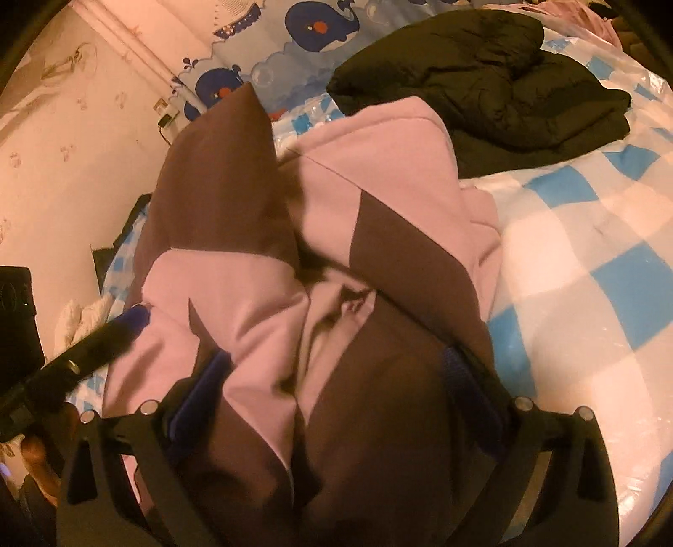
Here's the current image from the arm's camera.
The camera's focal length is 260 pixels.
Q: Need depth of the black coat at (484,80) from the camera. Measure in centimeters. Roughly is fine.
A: 17cm
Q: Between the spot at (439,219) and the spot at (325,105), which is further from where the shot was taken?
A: the spot at (325,105)
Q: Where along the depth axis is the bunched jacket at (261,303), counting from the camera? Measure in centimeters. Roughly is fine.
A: 10cm
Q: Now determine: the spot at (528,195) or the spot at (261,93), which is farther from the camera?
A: the spot at (261,93)
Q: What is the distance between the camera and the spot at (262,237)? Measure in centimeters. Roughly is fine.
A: 11cm
